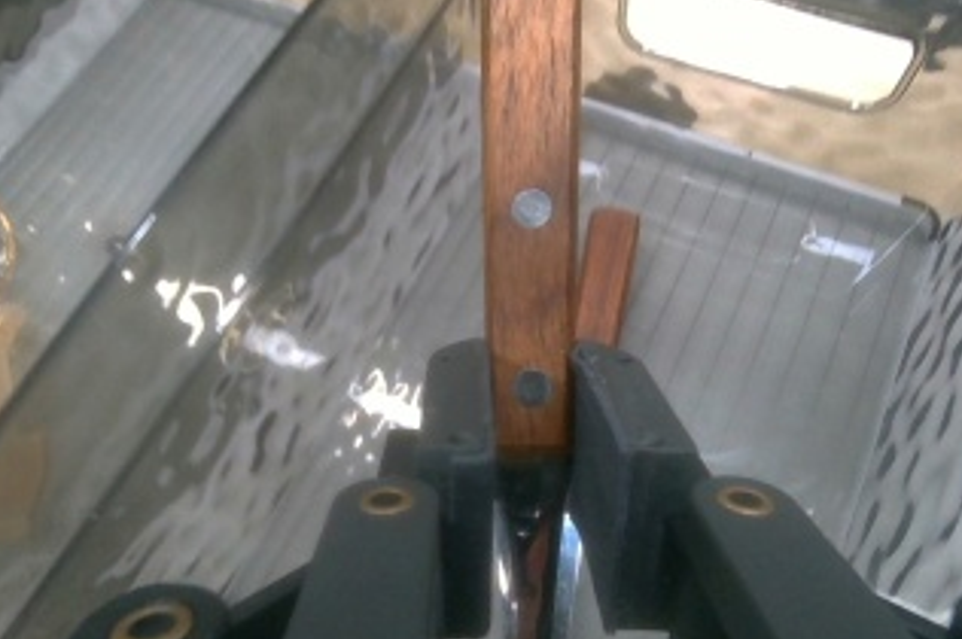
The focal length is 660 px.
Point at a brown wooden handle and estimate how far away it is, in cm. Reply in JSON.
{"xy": [540, 266], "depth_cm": 8.3}
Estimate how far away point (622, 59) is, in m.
0.229
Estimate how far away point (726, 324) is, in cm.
21.4
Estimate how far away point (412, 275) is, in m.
0.229
